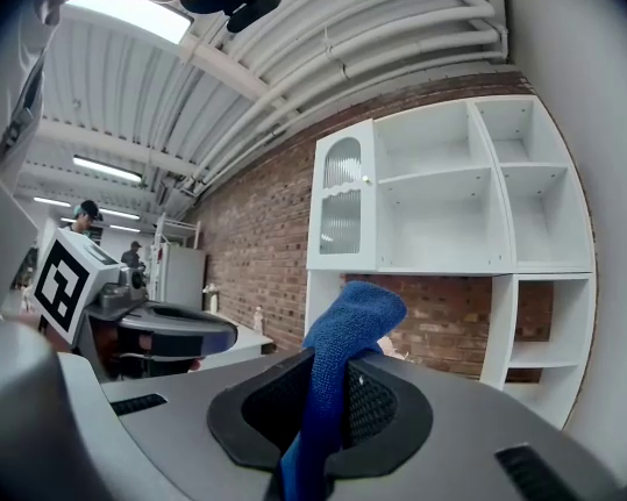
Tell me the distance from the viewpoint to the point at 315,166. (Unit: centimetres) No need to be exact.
Around 78 cm.
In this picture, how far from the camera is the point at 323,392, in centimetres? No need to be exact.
Around 8 cm.
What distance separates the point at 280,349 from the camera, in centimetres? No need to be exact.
Around 117 cm.
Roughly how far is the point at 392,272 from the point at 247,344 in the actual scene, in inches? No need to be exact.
Around 42 in.
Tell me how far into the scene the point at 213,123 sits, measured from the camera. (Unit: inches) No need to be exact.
Around 67 in.
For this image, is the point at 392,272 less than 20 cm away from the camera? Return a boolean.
False
